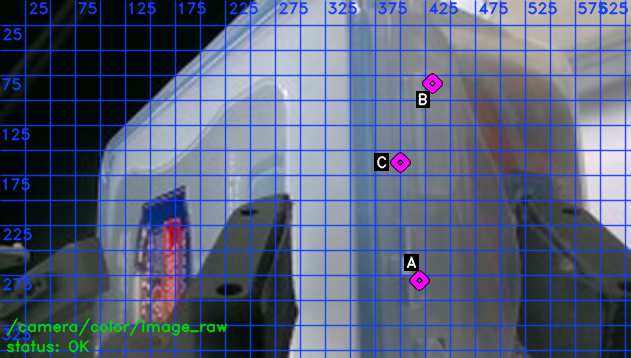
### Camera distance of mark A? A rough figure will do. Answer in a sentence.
It's 9 centimetres away.

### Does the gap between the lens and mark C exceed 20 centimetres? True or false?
False.

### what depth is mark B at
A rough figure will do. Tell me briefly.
Around 10 centimetres.

